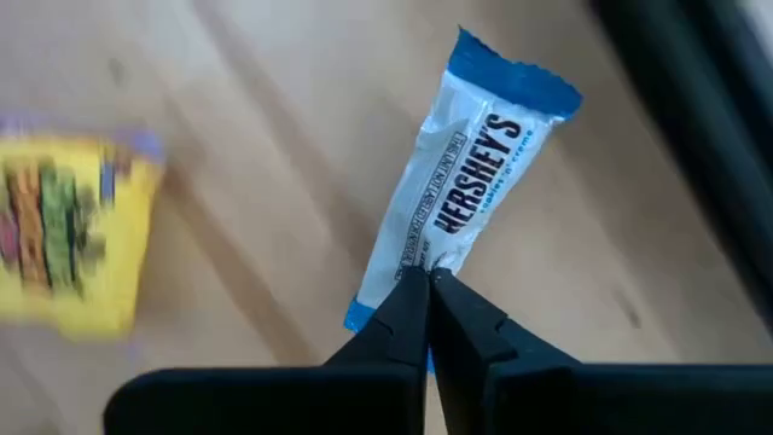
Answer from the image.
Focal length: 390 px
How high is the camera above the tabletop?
11.9cm
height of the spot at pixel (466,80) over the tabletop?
2.4cm
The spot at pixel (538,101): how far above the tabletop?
2.1cm
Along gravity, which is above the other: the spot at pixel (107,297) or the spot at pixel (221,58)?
the spot at pixel (107,297)
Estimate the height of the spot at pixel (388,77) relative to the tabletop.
0.0cm
